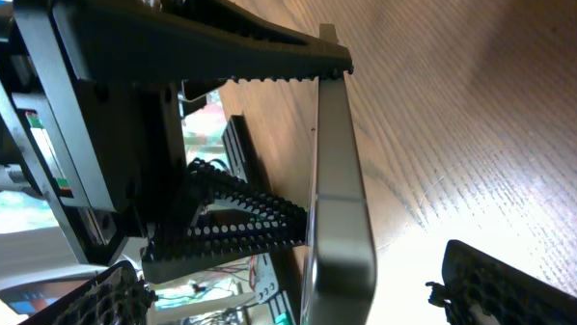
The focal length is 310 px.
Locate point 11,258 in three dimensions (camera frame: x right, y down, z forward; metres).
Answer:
(-0.278, 0.097, 0.303)

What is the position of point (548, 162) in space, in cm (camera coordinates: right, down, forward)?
(14.9, 0.0, 18.2)

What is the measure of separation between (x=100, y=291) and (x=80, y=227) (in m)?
0.051

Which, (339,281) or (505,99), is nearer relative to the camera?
(339,281)

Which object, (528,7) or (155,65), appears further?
(528,7)

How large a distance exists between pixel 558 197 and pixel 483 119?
63 mm

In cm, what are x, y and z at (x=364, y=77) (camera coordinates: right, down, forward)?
(7.3, -8.2, 30.5)

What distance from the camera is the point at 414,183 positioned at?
0.843ft

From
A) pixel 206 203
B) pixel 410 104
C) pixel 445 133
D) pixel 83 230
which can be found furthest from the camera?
pixel 410 104

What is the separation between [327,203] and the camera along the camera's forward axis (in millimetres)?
68

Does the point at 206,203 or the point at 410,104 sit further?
the point at 410,104

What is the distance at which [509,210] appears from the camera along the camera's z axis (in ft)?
0.651

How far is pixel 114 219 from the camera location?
5.00 inches

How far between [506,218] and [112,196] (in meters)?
0.221

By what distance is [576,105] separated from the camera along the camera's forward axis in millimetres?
173

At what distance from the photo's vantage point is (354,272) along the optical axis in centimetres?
5.9

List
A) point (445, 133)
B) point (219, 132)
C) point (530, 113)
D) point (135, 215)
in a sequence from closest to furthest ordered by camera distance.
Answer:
point (135, 215) < point (530, 113) < point (445, 133) < point (219, 132)

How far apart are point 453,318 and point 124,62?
0.110m

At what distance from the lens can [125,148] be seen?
10.5 centimetres

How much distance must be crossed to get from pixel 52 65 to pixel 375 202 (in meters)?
0.265

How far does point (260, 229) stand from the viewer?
0.153 m

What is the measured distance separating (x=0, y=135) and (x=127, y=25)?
0.065 m

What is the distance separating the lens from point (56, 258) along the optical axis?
0.316 meters
